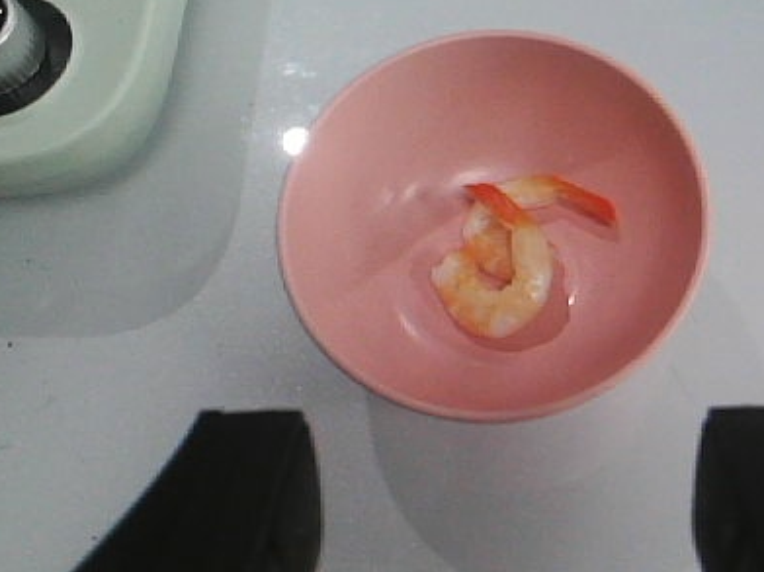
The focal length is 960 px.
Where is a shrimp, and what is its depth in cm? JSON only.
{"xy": [487, 311], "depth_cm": 33.1}
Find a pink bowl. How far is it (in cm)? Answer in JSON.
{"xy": [475, 106], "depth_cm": 34.2}
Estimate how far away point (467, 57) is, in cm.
33.0
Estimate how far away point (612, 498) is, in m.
0.319
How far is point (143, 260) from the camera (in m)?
0.366
